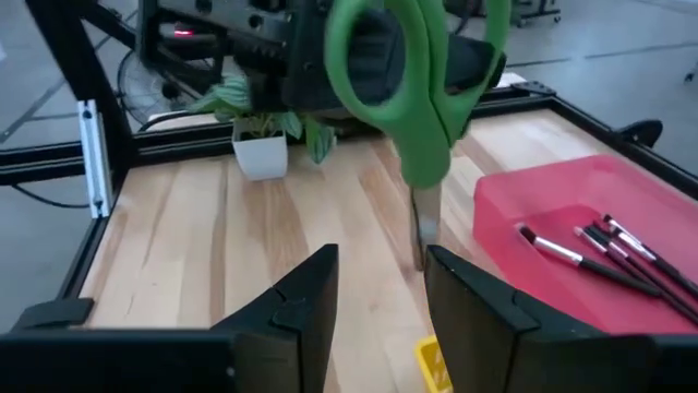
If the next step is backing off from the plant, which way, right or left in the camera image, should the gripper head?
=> right
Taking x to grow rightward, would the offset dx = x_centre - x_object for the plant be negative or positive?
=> positive
